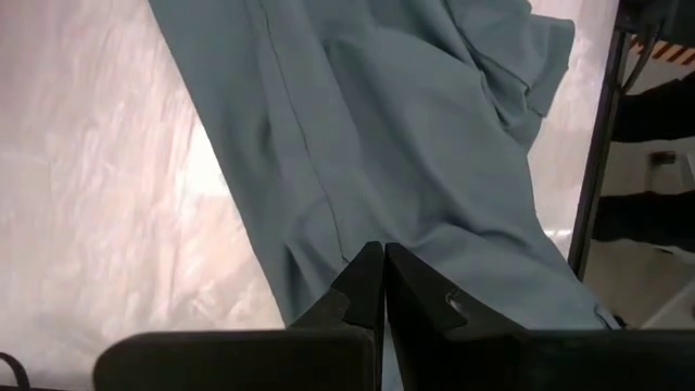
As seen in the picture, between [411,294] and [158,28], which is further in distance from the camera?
[158,28]

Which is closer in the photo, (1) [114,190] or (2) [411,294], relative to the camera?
(2) [411,294]

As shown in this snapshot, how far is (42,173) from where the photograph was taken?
25.6cm

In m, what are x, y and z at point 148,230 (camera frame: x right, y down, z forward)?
(-0.157, 0.024, 0.271)

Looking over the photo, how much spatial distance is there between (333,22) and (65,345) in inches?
12.67

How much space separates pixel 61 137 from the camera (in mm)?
256

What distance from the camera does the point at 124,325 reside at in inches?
10.70

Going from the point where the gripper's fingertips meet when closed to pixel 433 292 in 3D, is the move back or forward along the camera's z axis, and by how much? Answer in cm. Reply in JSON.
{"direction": "back", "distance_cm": 3.8}

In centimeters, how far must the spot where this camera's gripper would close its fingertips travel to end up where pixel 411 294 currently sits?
3.6

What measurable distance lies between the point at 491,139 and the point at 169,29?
26.0 cm

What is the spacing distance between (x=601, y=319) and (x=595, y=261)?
1.20 meters

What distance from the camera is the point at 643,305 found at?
1.28 m

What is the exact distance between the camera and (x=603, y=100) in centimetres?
32.7

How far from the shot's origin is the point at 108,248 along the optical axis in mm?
267

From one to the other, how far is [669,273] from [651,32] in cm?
140.4

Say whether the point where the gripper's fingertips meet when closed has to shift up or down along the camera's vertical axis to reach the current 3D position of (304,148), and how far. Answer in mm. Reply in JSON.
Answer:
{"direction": "up", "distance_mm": 59}

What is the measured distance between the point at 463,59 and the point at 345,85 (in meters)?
0.09

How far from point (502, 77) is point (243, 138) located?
201 millimetres

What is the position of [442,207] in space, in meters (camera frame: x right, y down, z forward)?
(0.073, 0.007, 0.281)

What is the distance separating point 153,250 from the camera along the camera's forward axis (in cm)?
27.2

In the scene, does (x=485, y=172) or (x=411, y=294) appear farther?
(x=485, y=172)

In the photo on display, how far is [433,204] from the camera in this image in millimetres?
282

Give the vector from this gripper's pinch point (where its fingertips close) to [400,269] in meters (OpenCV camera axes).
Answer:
(0.002, -0.002, -0.025)

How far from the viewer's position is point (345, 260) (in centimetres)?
27.2

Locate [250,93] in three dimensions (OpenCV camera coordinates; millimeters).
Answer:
(-78, -82, 272)
